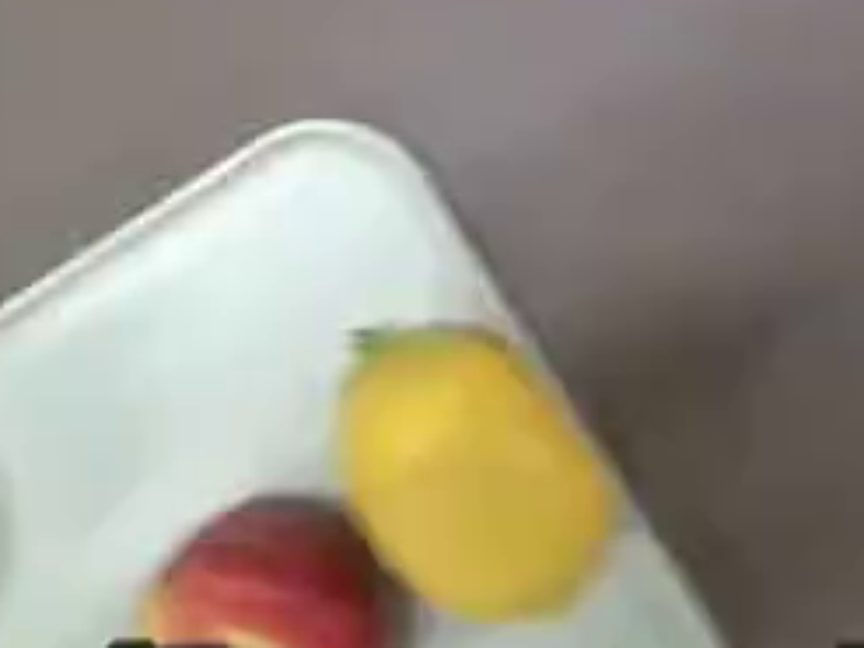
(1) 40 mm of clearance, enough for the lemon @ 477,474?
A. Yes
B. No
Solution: B
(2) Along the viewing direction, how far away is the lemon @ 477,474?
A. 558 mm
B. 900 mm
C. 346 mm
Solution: C
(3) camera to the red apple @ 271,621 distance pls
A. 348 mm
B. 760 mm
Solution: A
